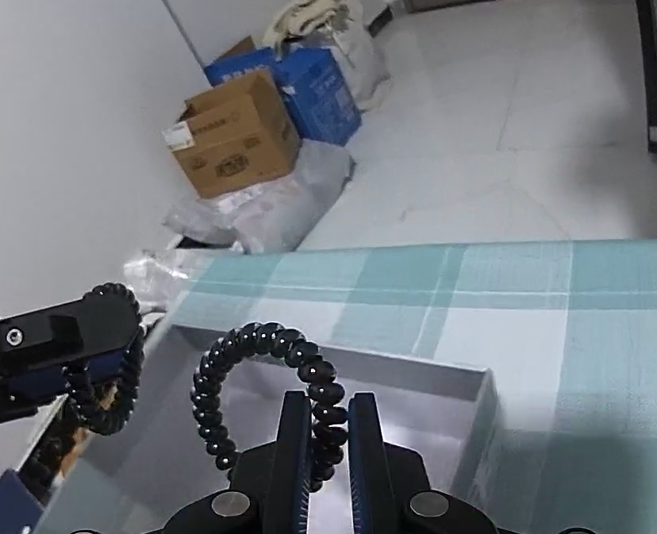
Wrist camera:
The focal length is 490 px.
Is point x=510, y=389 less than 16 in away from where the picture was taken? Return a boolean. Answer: true
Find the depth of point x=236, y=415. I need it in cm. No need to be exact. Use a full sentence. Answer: The range from the camera to point x=236, y=415 is 28 cm.
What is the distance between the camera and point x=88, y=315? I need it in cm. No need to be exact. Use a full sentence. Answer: The distance between the lens and point x=88, y=315 is 14 cm.
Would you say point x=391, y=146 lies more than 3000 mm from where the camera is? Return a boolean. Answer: false
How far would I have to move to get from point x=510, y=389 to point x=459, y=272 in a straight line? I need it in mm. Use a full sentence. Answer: The segment joining point x=510, y=389 and point x=459, y=272 has a length of 93 mm.
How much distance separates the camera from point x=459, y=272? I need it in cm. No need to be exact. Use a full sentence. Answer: The z-distance from the camera to point x=459, y=272 is 30 cm.
